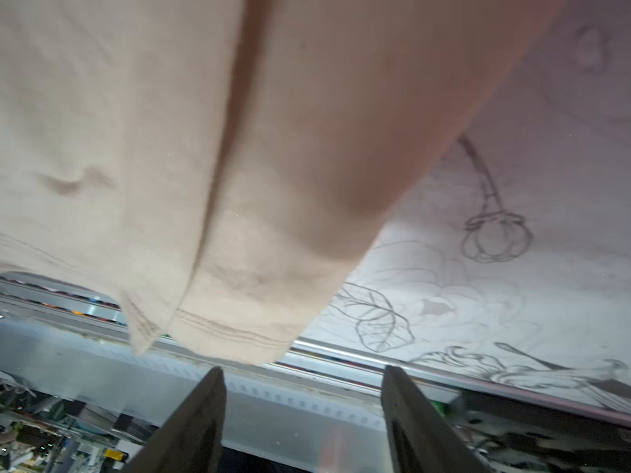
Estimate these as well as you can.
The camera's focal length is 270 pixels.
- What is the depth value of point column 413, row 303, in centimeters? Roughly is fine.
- Roughly 12 centimeters
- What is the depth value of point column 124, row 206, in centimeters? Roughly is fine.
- Roughly 9 centimeters
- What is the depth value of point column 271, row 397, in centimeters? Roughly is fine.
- Roughly 25 centimeters
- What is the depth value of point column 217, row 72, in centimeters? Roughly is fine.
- Roughly 6 centimeters
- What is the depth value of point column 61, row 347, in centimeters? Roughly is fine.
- Roughly 28 centimeters
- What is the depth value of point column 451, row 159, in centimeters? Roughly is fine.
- Roughly 7 centimeters
